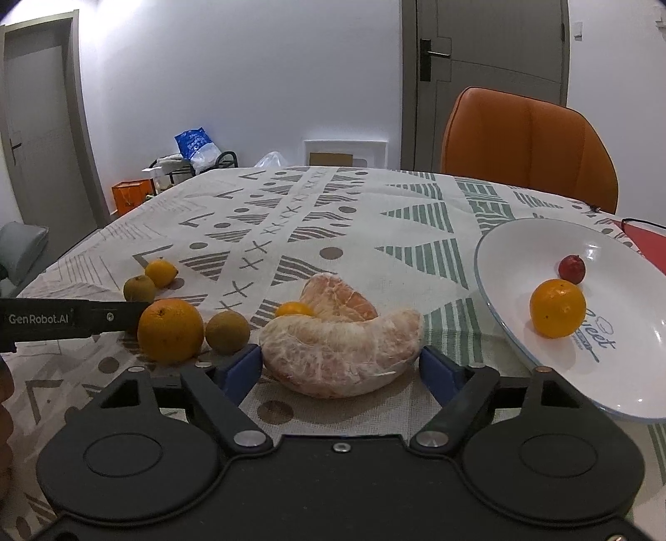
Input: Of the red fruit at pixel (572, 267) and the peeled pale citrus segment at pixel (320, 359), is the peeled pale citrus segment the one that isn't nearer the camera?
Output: no
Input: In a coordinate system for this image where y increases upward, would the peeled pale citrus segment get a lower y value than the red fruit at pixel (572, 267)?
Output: yes
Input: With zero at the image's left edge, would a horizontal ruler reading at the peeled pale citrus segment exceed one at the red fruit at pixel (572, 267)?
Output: no
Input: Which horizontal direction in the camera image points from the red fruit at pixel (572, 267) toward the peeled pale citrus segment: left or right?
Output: left
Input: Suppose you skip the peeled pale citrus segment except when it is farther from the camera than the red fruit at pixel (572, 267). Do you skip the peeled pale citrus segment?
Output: yes
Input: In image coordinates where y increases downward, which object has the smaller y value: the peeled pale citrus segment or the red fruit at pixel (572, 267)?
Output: the red fruit
